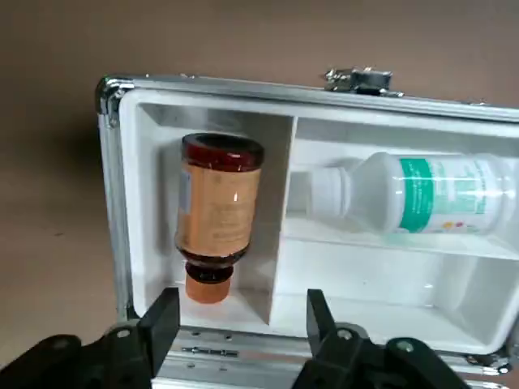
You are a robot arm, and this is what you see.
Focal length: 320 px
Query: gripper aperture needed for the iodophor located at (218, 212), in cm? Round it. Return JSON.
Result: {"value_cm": 4}
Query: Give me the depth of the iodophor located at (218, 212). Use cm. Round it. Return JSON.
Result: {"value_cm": 16}
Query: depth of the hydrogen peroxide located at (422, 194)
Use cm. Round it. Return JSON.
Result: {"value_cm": 15}
